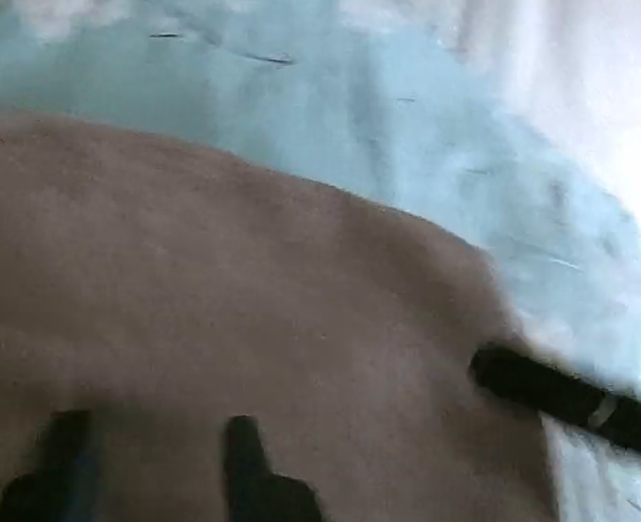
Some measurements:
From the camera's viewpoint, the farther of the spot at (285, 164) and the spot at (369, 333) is the spot at (285, 164).
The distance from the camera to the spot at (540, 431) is 8.7 inches.
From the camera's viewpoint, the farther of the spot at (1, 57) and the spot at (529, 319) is the spot at (529, 319).
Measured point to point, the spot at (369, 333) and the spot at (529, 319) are 10.0 inches apart.
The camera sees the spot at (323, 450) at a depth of 6.6 inches.
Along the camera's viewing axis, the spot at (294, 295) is 7.4 inches out.
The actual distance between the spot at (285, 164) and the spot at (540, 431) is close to 6.5 inches.
